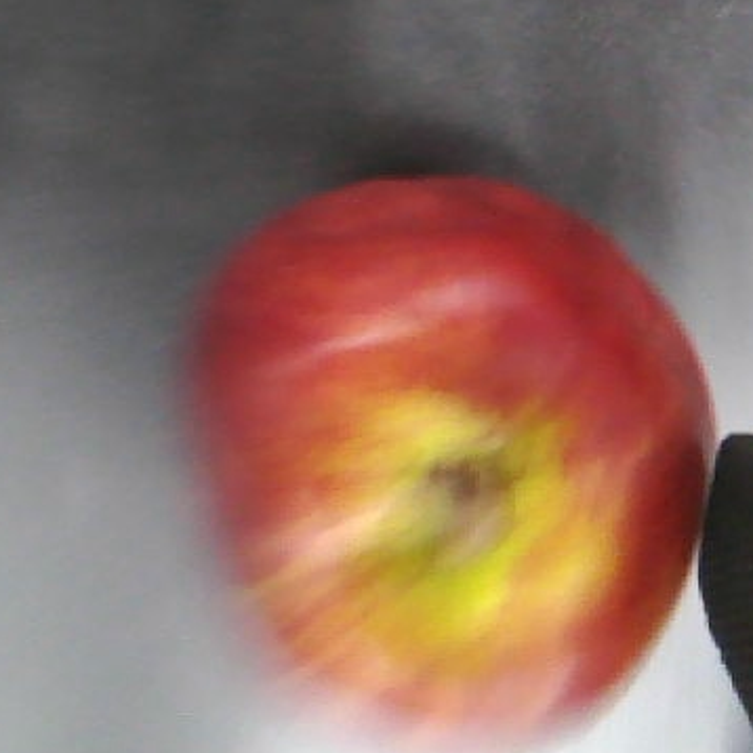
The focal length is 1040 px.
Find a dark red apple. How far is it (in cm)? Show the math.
Position in the image: (455, 413)
Edge pixels: (404, 179), (525, 736)
Apparent span = √((525 − 404)² + (736 − 179)²) = 570 px
True span ≈ 6.8 cm
Depth = focal length × true span ÷ apparent span = 1040 × 6.8 ÷ 570 = 12.4 cm
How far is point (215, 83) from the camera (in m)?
0.173
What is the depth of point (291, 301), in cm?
12.2
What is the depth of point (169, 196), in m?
0.173
